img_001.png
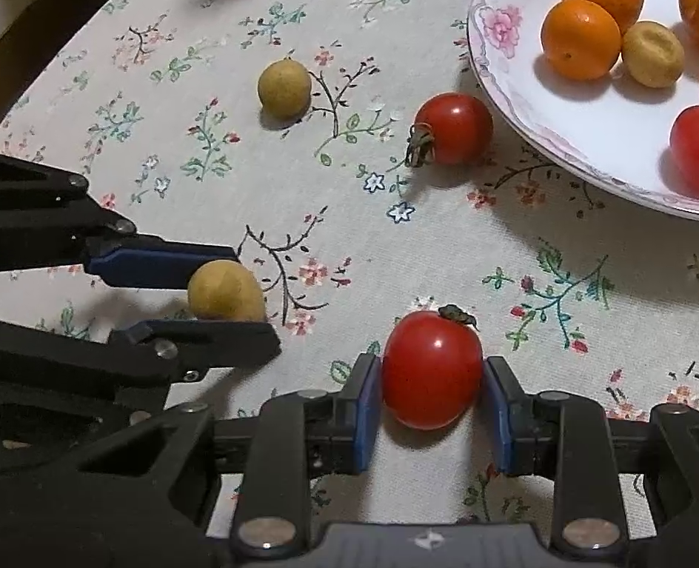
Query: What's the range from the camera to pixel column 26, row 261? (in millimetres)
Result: Approx. 160 millimeters.
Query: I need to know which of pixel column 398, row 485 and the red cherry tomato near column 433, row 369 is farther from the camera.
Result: Pixel column 398, row 485.
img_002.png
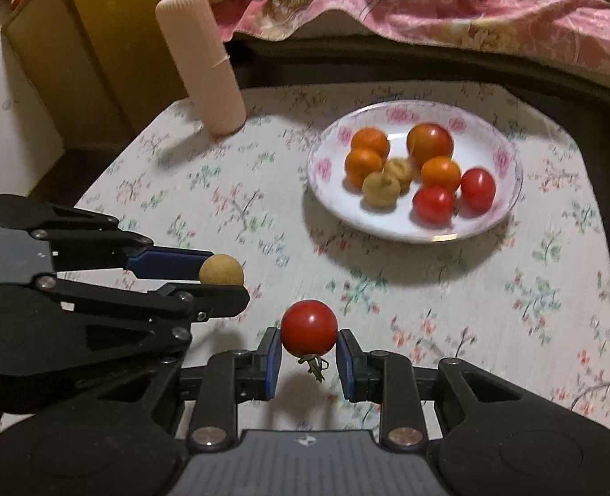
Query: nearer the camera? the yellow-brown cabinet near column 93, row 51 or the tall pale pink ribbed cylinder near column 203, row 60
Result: The tall pale pink ribbed cylinder.
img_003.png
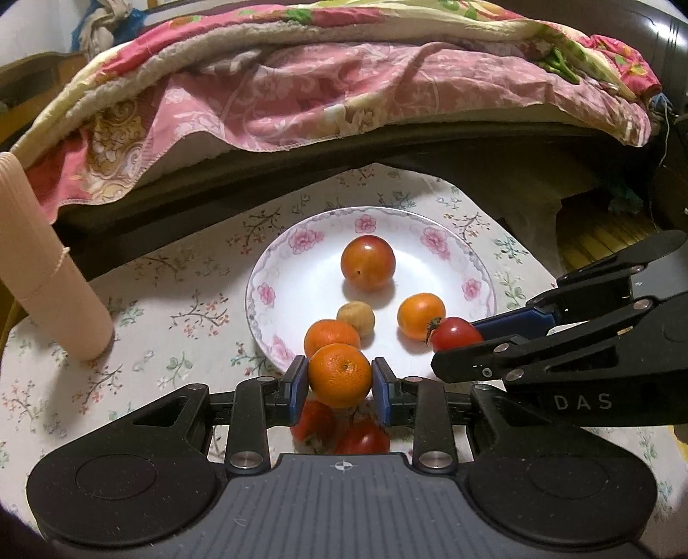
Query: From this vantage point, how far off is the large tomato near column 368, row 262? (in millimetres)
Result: Approx. 234 millimeters.
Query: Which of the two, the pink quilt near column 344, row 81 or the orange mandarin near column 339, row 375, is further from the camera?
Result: The pink quilt.
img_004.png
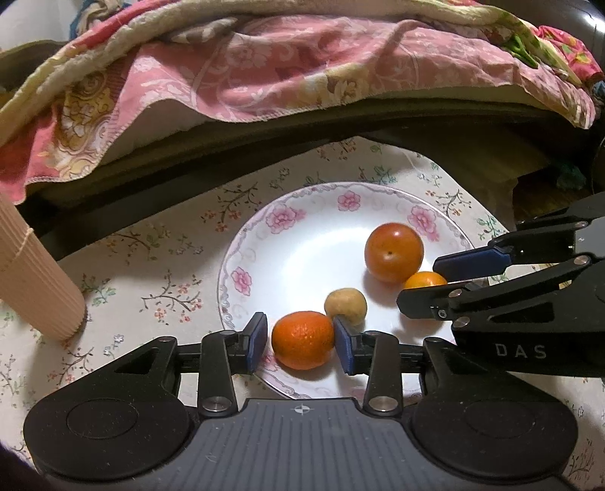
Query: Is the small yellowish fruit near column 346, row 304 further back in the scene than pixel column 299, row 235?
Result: No.
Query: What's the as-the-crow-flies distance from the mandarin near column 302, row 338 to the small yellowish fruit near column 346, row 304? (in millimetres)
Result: Approx. 39 millimeters.
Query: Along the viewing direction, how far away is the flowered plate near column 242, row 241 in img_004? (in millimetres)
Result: Approx. 199 millimeters.
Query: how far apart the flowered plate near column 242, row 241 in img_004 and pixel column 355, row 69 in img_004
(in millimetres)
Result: Approx. 177 millimeters.
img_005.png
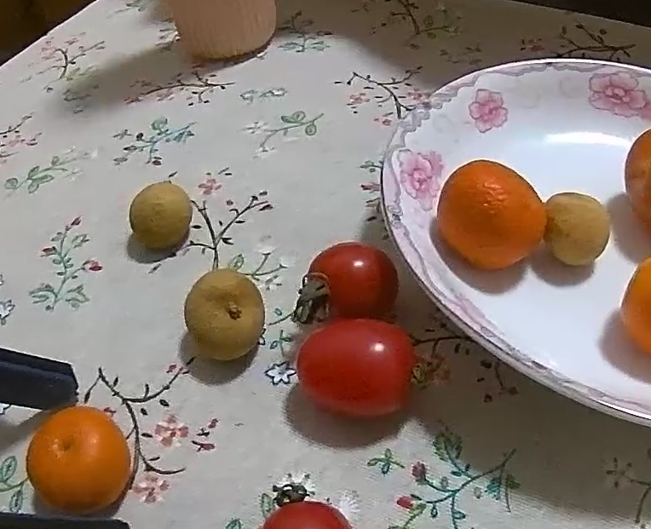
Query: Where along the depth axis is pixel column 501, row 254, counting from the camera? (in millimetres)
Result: Approx. 196 millimeters.
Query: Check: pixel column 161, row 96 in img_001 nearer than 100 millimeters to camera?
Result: No.
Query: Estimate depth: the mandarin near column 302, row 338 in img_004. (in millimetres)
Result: Approx. 138 millimeters.
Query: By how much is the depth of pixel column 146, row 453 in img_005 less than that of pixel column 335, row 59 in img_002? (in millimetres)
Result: 173 millimeters.
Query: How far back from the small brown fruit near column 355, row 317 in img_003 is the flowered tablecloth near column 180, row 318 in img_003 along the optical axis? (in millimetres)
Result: Approx. 35 millimeters.
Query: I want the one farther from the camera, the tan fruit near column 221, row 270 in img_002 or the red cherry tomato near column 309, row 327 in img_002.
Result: The tan fruit.
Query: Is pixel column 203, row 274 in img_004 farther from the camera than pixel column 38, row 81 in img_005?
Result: No.
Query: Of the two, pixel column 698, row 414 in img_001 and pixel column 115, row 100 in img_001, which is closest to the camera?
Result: Pixel column 698, row 414 in img_001.
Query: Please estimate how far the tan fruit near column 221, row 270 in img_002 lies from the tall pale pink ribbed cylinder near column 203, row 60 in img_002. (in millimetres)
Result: Approx. 262 millimeters.
